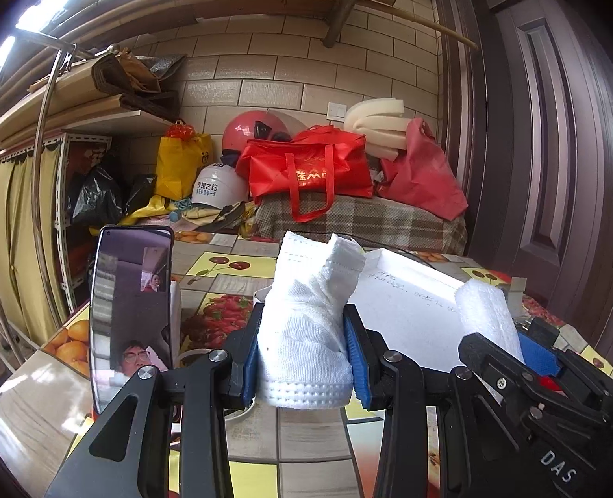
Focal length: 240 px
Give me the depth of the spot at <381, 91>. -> Depth: 35.9 inches.
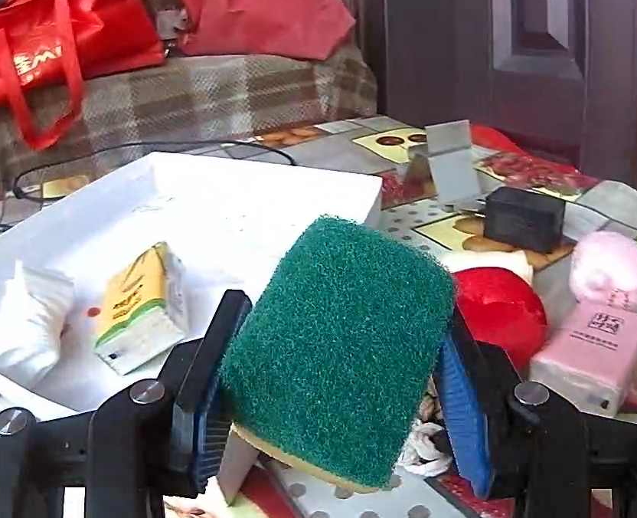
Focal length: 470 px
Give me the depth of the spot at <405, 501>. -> Depth: 7.0 inches.
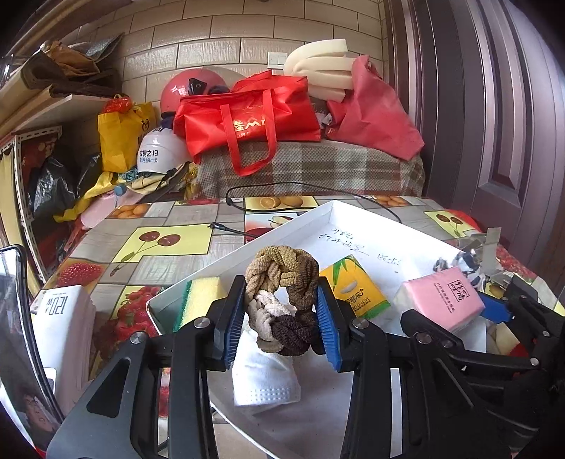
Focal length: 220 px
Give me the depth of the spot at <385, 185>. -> Depth: 23.7 inches.
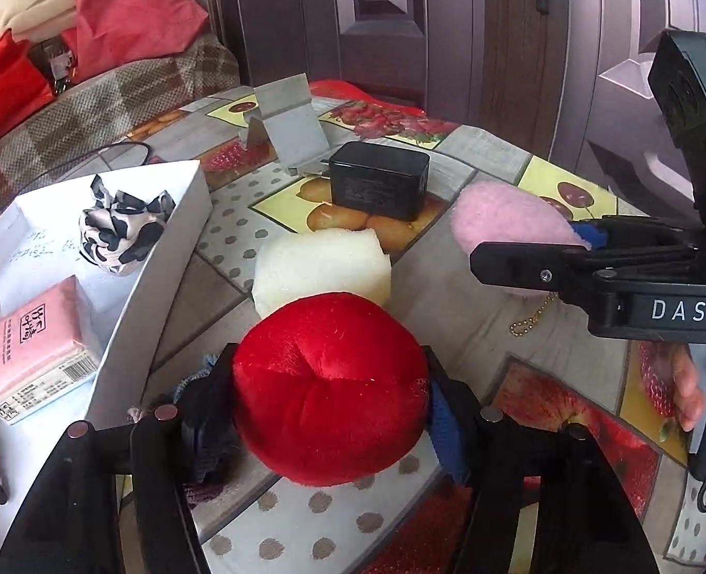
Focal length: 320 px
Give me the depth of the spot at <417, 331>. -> Depth: 6.0 inches.
